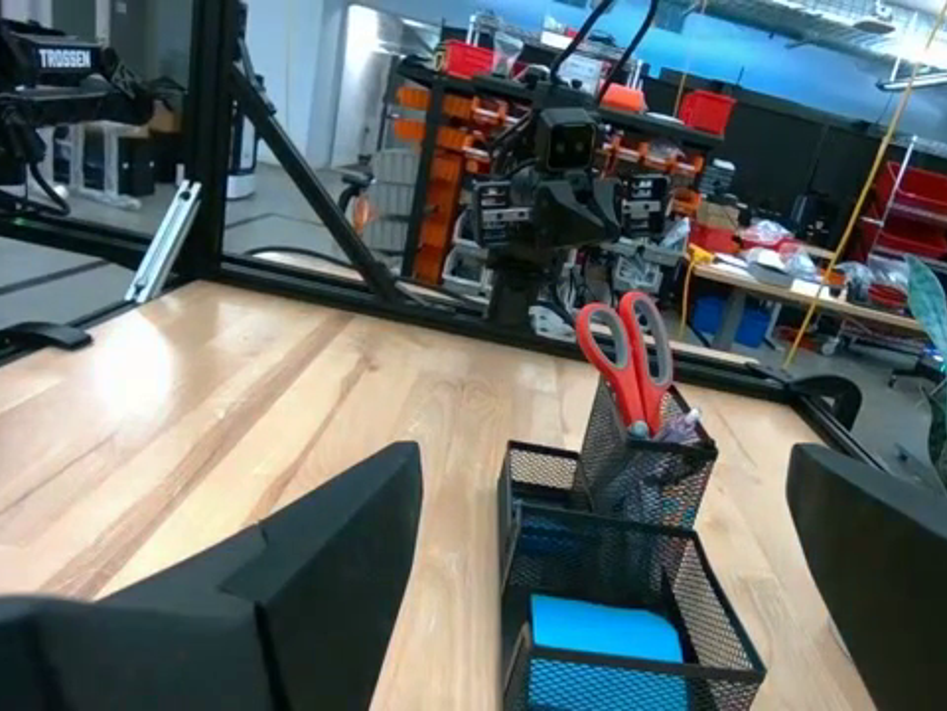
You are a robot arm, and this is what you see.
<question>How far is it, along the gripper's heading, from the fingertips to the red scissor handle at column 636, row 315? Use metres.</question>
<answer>0.318 metres.</answer>
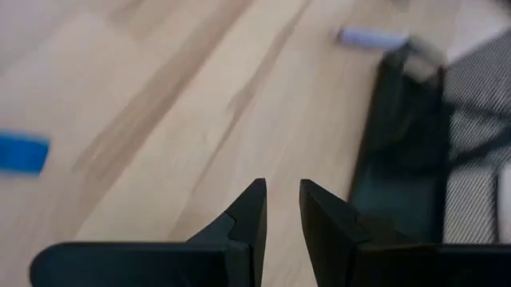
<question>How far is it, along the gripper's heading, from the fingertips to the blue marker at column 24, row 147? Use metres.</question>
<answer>0.054 metres.</answer>
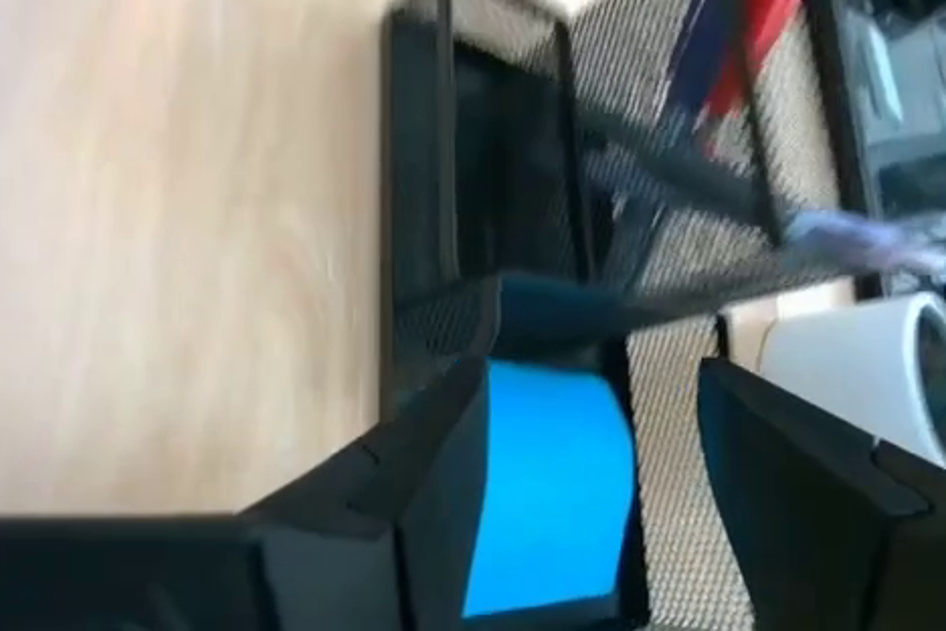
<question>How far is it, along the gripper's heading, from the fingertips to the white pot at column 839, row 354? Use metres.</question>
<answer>0.173 metres.</answer>
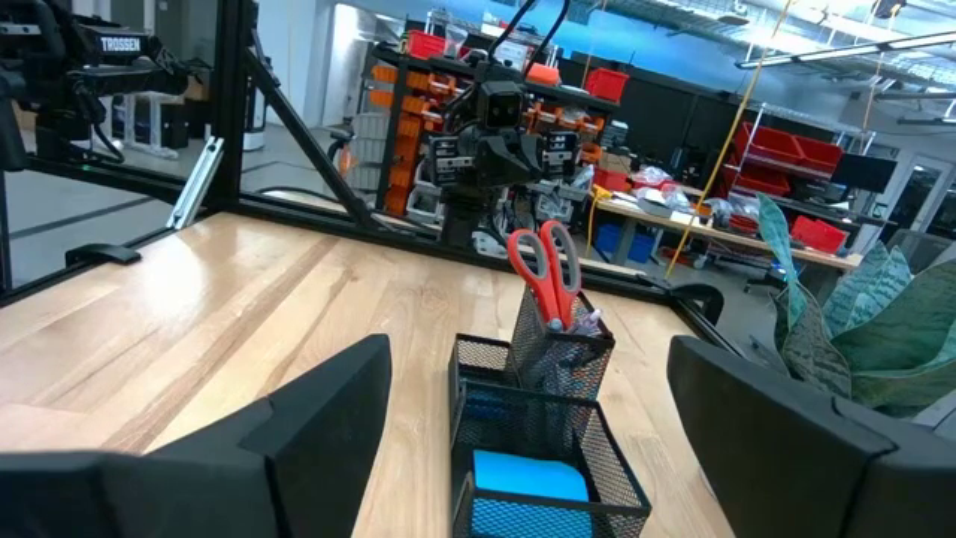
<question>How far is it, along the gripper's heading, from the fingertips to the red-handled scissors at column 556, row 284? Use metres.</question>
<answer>0.271 metres.</answer>
